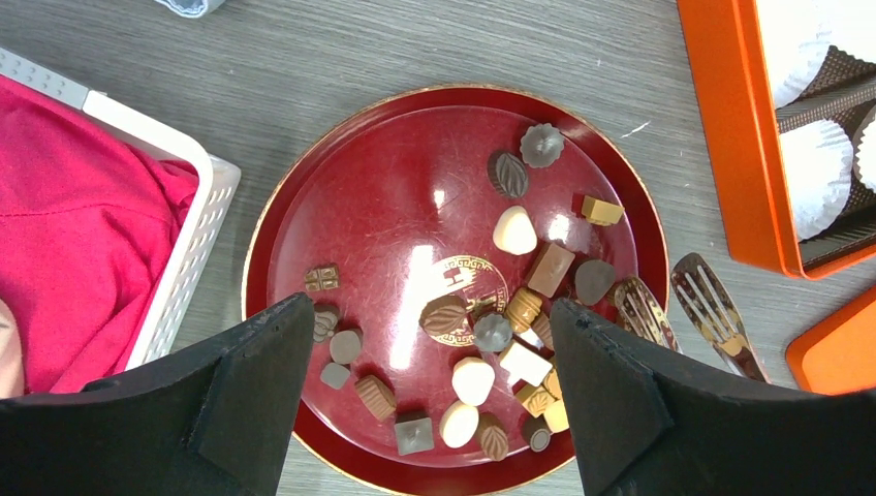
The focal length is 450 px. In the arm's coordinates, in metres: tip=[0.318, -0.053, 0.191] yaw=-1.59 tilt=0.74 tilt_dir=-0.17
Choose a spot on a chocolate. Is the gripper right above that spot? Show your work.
Chocolate: at (375, 395)
Spot straight below the gripper: (400, 240)
Gap right in the picture ~ -0.020 m
Gap up in the picture ~ -0.108 m
Picture right, in the arm's axes = (cos(yaw), sin(yaw)) = (cos(-1.59), sin(-1.59)) = (-0.019, -1.000)
Picture up, in the arm's axes = (-sin(yaw), cos(yaw)) = (1.000, -0.019)
Move = gap right * picture right + gap up * picture up = -0.020 * (-0.019, -1.000) + (-0.108) * (1.000, -0.019) = (-0.108, 0.022) m
New position = tip + move = (0.318, -0.053) + (-0.108, 0.022) = (0.210, -0.031) m
Length of the move = sqrt((-0.108)**2 + 0.022**2) = 0.110 m
Lined up (within 0.02 m)? 0.110 >= 0.02, so no
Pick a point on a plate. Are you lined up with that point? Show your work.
Plate: at (384, 207)
Spot straight below the gripper: (400, 240)
Gap right in the picture ~ -0.010 m
Gap up in the picture ~ 0.024 m
Picture right, in the arm's axes = (cos(yaw), sin(yaw)) = (cos(-1.59), sin(-1.59)) = (-0.019, -1.000)
Picture up, in the arm's axes = (-sin(yaw), cos(yaw)) = (1.000, -0.019)
Move = gap right * picture right + gap up * picture up = -0.010 * (-0.019, -1.000) + 0.024 * (1.000, -0.019) = (0.024, 0.010) m
New position = tip + move = (0.318, -0.053) + (0.024, 0.010) = (0.342, -0.043) m
Length of the move = sqrt(0.024**2 + 0.010**2) = 0.026 m
Lined up (within 0.02 m)? 0.026 >= 0.02, so no
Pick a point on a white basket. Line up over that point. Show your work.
White basket: at (137, 129)
Spot straight below the gripper: (400, 240)
Gap right in the picture ~ -0.130 m
Gap up in the picture ~ 0.066 m
Picture right, in the arm's axes = (cos(yaw), sin(yaw)) = (cos(-1.59), sin(-1.59)) = (-0.019, -1.000)
Picture up, in the arm's axes = (-sin(yaw), cos(yaw)) = (1.000, -0.019)
Move = gap right * picture right + gap up * picture up = -0.130 * (-0.019, -1.000) + 0.066 * (1.000, -0.019) = (0.068, 0.129) m
New position = tip + move = (0.318, -0.053) + (0.068, 0.129) = (0.386, 0.076) m
Length of the move = sqrt(0.068**2 + 0.129**2) = 0.146 m
Lined up before moving (within 0.02 m)? 0.146 >= 0.02, so no
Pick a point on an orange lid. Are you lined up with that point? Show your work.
Orange lid: at (832, 353)
Spot straight below the gripper: (400, 240)
Gap right in the picture ~ 0.370 m
Gap up in the picture ~ -0.103 m
Picture right, in the arm's axes = (cos(yaw), sin(yaw)) = (cos(-1.59), sin(-1.59)) = (-0.019, -1.000)
Picture up, in the arm's axes = (-sin(yaw), cos(yaw)) = (1.000, -0.019)
Move = gap right * picture right + gap up * picture up = 0.370 * (-0.019, -1.000) + (-0.103) * (1.000, -0.019) = (-0.110, -0.368) m
New position = tip + move = (0.318, -0.053) + (-0.110, -0.368) = (0.208, -0.421) m
Length of the move = sqrt((-0.110)**2 + (-0.368)**2) = 0.384 m
Lined up (within 0.02 m)? 0.384 >= 0.02, so no
